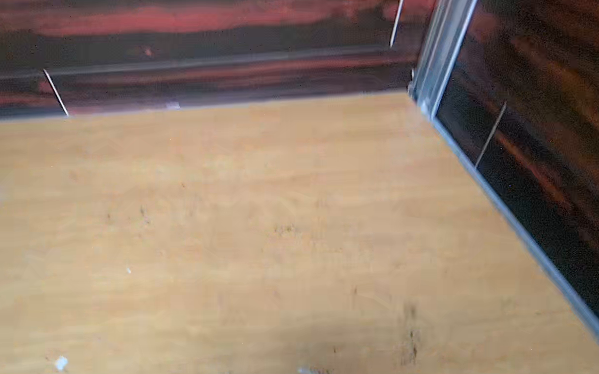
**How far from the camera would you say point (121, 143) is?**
36.1 cm.

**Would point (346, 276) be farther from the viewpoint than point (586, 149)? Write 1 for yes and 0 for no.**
0

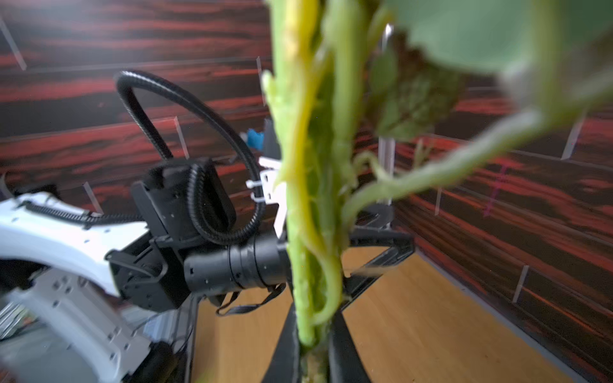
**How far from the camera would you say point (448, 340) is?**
49.6 cm.

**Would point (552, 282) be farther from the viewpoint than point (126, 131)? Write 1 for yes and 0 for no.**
0

